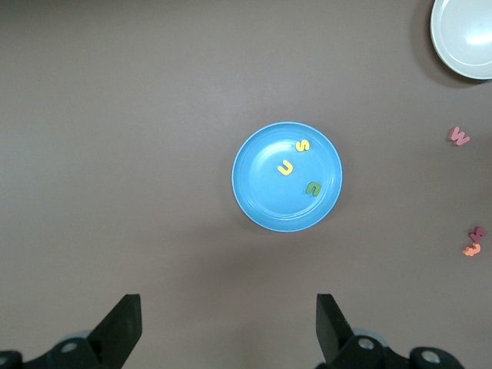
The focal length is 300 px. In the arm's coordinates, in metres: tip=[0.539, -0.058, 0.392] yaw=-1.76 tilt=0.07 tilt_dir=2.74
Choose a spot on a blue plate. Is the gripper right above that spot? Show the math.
Blue plate: at (286, 196)
Going straight down, the gripper lands at: (245, 189)
Gap right in the picture ≈ 0.074 m
Gap up in the picture ≈ -0.015 m
Picture right, in the arm's axes = (cos(yaw), sin(yaw)) = (cos(-1.76), sin(-1.76)) = (-0.188, -0.982)
Picture up, in the arm's axes = (-sin(yaw), cos(yaw)) = (0.982, -0.188)
Move = gap right · picture right + gap up · picture up = 0.074 · (-0.188, -0.982) + (-0.015) · (0.982, -0.188) = (-0.029, -0.070) m
Target = tip + move = (0.539, -0.058) + (-0.029, -0.070) = (0.510, -0.128) m
Length of the move = √((-0.029)² + (-0.070)²) = 0.076 m
Lined up (within 0.02 m)? 0.076 ≥ 0.02, so no
